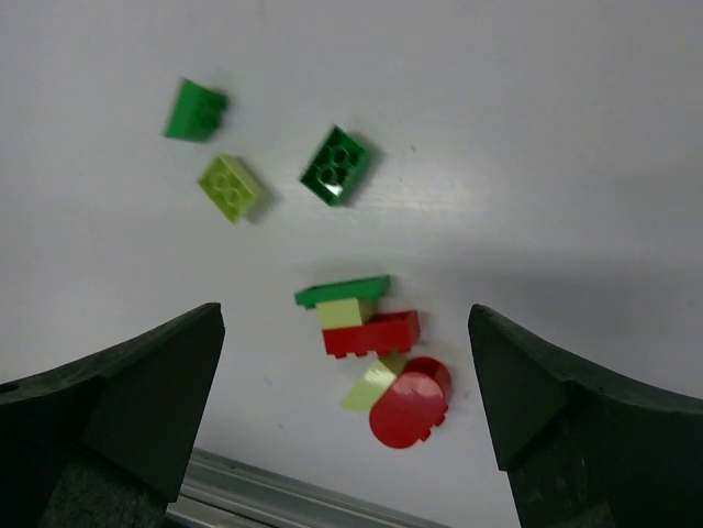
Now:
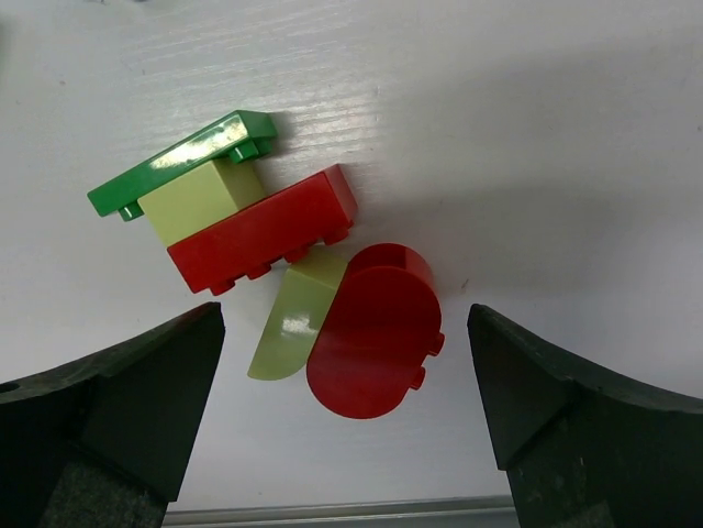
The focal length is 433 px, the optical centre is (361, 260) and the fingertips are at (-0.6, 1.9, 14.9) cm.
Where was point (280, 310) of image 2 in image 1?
[366, 377]
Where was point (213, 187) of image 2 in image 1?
[353, 310]
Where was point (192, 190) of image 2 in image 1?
[343, 307]
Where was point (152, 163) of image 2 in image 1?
[328, 289]
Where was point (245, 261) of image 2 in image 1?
[356, 347]
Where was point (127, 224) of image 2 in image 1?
[307, 312]
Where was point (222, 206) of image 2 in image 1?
[354, 319]
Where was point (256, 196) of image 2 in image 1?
[371, 315]
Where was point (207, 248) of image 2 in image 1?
[340, 335]
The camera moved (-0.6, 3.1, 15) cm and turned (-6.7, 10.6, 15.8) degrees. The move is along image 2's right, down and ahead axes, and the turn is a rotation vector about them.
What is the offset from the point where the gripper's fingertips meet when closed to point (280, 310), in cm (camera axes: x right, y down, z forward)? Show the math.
Match in image 1: (366, 377)
Lens distortion: small
With the camera's turn undone = (366, 377) rotated by (6.7, -10.6, -15.8) degrees = (311, 331)
Parallax in x = 311 − 280 = 31 px
Pixels from centre = 311 − 361 = -50 px
Depth = (focal length × move right − pixels from centre × move ahead) ÷ parallax = (433 × (-0.6) − (-50) × 15) ÷ 31 = (-259.8 − (-750)) ÷ 31 = 490.2 ÷ 31 = 15.8 cm
Right of the camera = (x − centre x) × depth ÷ focal length = (280 − 361) × 15.8 ÷ 433 = -3.0 cm
Down from the camera = (y − centre y) × depth ÷ focal length = (310 − 260) × 15.8 ÷ 433 = 1.8 cm
Offset = (right, down, depth) − fingertips = (-3.0, 1.8, 15.8) − (-0.6, 1.9, 14.9) = (-2.4, -0.1, 0.9) cm
If I closed now, would that point be between the fingertips? maybe
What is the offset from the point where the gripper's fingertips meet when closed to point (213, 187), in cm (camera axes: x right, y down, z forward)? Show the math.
Match in image 1: (353, 310)
Lens distortion: small
With the camera's turn undone = (353, 310) rotated by (6.7, -10.6, -15.8) degrees = (280, 271)
Parallax in y = 271 − 187 = 84 px
Pixels from centre = 271 − 260 = 11 px
Depth = (focal length × move down − pixels from centre × move ahead) ÷ parallax = (433 × 3.1 − 11 × 15) ÷ 84 = (1342.3 − 165) ÷ 84 = 1177.3 ÷ 84 = 14.0 cm
Right of the camera = (x − centre x) × depth ÷ focal length = (213 − 361) × 14.0 ÷ 433 = -4.8 cm
Down from the camera = (y − centre y) × depth ÷ focal length = (187 − 260) × 14.0 ÷ 433 = -2.4 cm
Offset = (right, down, depth) − fingertips = (-4.8, -2.4, 14.0) − (-0.6, 1.9, 14.9) = (-4.2, -4.3, -0.9) cm
If I closed now, would that point be between the fingertips? no
